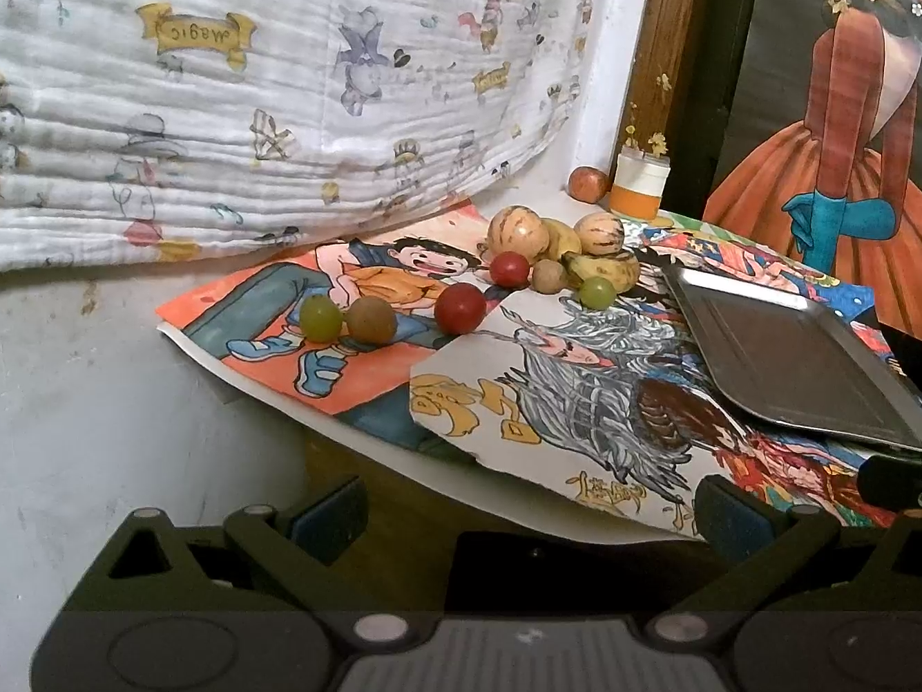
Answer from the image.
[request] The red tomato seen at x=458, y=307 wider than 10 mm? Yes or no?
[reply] Yes.
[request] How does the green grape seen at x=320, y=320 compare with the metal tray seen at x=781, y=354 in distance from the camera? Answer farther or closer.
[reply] closer
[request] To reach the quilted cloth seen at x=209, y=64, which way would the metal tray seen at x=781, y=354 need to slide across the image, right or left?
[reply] left
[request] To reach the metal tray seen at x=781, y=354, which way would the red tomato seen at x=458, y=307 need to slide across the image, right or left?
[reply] right
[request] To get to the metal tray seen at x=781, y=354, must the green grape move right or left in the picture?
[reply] right
